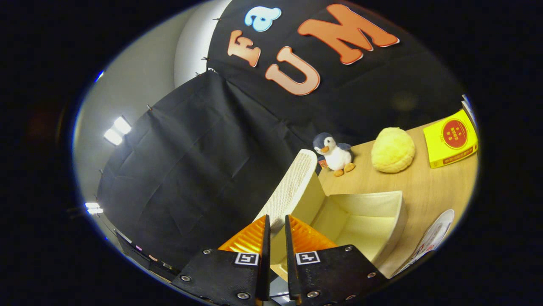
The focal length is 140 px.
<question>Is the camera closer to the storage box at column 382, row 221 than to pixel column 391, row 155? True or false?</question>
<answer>true</answer>
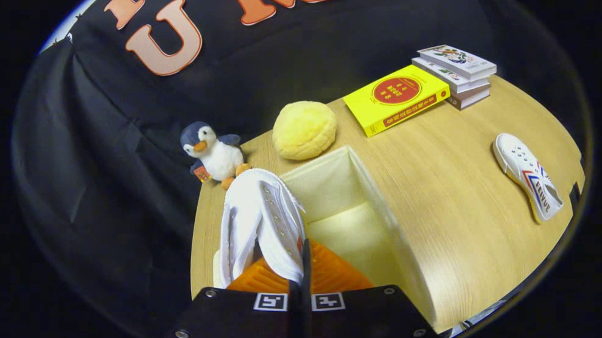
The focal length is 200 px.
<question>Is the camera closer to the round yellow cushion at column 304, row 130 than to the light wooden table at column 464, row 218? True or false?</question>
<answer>false</answer>
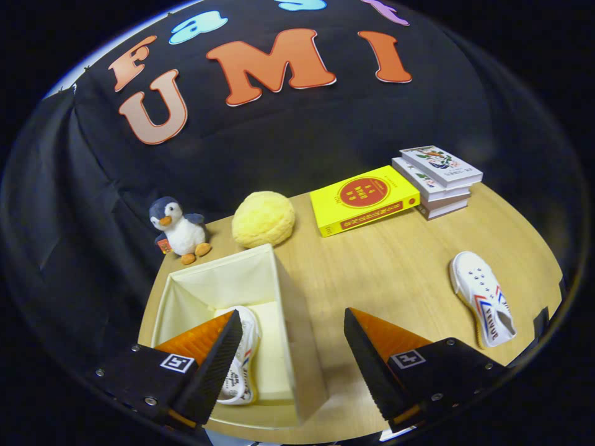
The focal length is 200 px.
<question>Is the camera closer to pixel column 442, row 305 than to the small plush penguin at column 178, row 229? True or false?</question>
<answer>true</answer>
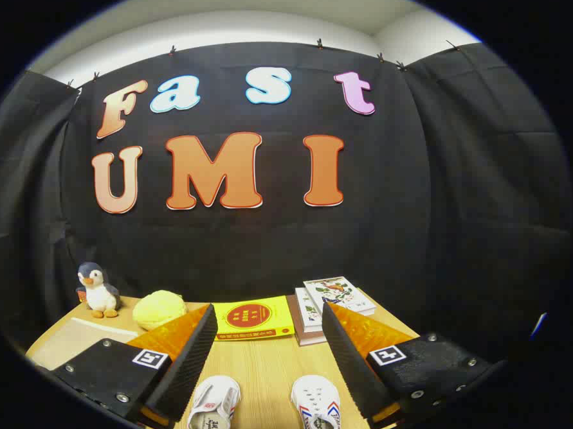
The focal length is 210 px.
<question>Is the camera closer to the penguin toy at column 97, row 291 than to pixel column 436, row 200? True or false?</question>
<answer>true</answer>
